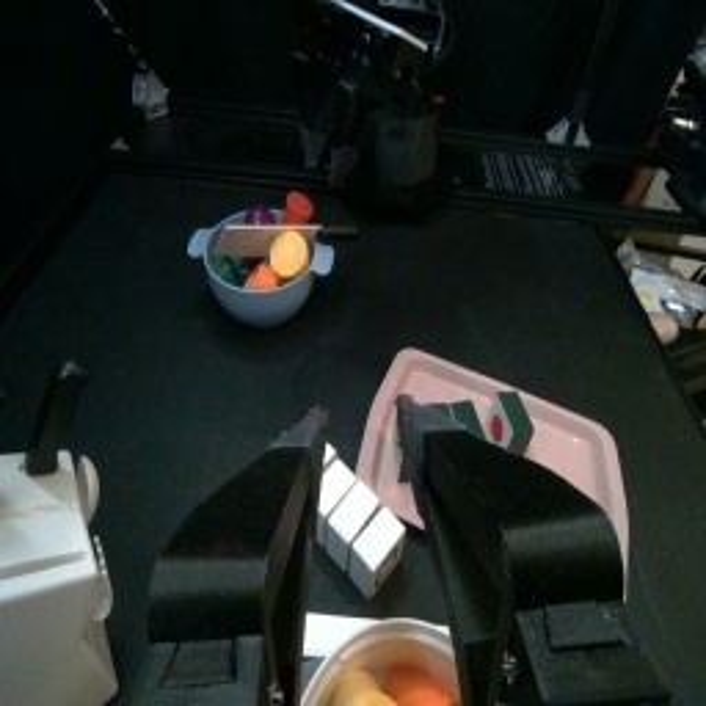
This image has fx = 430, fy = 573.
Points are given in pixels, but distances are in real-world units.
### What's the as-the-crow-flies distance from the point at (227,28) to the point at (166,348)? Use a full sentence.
Taking depth into account, the point at (227,28) and the point at (166,348) are 55.8 centimeters apart.

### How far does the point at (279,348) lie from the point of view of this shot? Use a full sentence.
The point at (279,348) lies at roughly 45.4 centimeters from the camera.

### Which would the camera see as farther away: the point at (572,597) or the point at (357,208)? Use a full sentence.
Ranking the point at (572,597) and the point at (357,208) by depth, the farther comes out as the point at (357,208).

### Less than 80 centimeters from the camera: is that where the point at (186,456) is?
yes

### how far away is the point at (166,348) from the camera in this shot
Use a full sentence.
Relative to the camera, the point at (166,348) sits at a depth of 44.4 centimeters.

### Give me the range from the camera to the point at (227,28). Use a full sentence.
In this image, the depth of the point at (227,28) is roughly 78.2 centimeters.

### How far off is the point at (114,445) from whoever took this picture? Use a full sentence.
The range from the camera to the point at (114,445) is 37.5 centimeters.

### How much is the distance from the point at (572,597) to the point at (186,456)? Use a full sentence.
Measured point to point, the point at (572,597) and the point at (186,456) are 35.4 centimeters apart.

